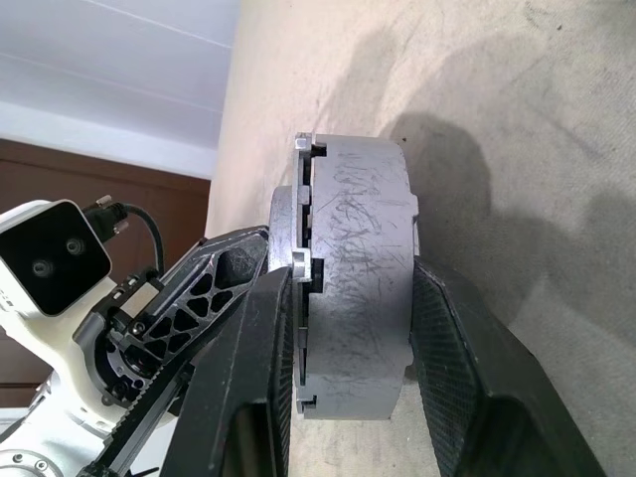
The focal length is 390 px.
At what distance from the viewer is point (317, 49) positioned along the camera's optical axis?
267mm

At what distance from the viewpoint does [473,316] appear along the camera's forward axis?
0.070 m

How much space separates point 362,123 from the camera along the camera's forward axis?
19.7 centimetres

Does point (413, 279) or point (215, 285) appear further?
point (215, 285)

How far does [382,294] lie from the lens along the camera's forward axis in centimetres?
9.0

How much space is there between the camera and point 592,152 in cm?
8.6

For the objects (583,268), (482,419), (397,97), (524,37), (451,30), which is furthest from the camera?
(397,97)

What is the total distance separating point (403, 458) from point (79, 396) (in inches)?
5.20

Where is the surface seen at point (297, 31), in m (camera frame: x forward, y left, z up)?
(0.315, 0.012, 0.167)

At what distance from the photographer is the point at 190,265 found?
0.149m

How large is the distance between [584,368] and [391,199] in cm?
5.5

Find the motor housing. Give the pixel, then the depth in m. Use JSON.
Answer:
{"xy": [360, 298], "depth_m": 0.090}

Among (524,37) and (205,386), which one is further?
(524,37)

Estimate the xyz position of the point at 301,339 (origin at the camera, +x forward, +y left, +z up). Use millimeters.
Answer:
(93, 3, -24)

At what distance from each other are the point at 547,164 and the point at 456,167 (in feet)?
0.107

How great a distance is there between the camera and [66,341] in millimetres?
159

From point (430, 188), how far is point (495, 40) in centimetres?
4.9

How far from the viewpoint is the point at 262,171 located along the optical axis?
38.1 centimetres
